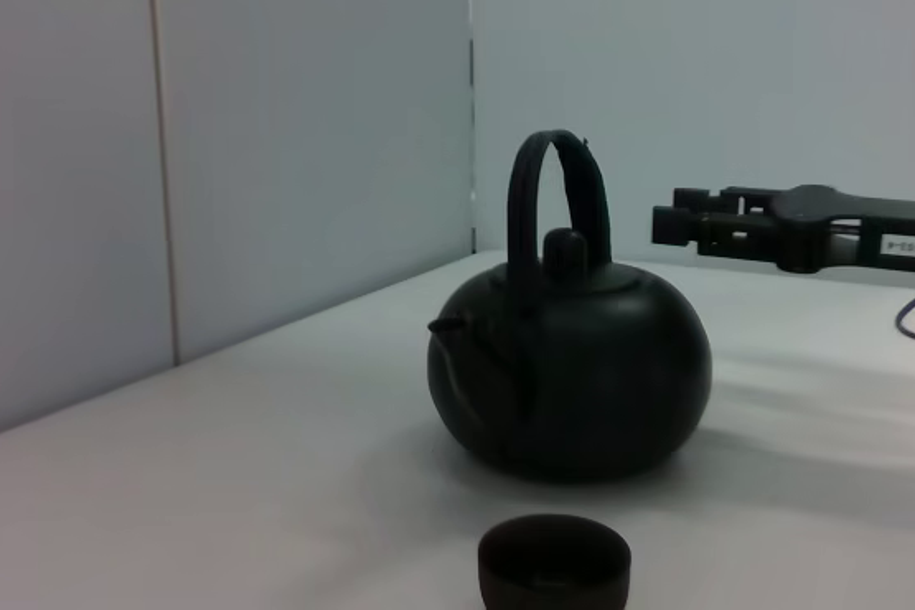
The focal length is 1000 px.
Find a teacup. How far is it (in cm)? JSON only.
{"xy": [554, 561], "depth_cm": 36.0}
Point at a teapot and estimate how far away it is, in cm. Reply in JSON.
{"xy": [571, 363], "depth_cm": 42.6}
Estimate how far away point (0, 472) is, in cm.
48.5
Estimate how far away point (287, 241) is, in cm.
73.1
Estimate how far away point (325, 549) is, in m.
0.401
